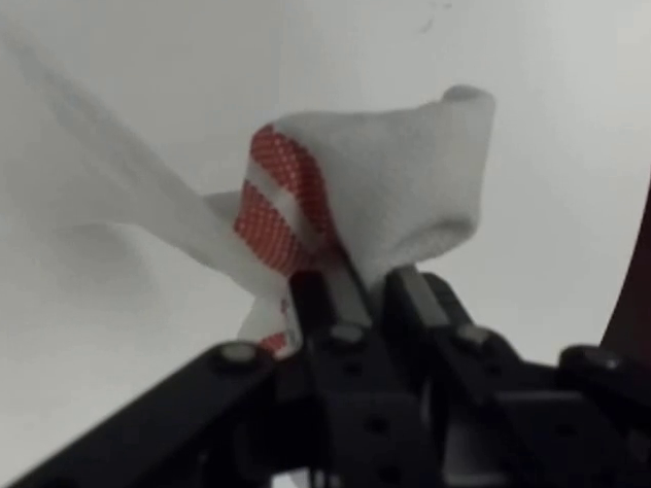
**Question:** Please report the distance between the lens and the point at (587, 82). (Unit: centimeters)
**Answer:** 43.7 cm.

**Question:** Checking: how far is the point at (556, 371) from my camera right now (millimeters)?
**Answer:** 128 mm.

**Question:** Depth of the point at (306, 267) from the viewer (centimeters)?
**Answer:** 18.0 cm.

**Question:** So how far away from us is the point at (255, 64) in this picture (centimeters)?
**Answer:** 36.4 cm.

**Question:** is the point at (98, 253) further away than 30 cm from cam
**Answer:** Yes.

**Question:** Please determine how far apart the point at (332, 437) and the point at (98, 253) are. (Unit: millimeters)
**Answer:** 306 mm.

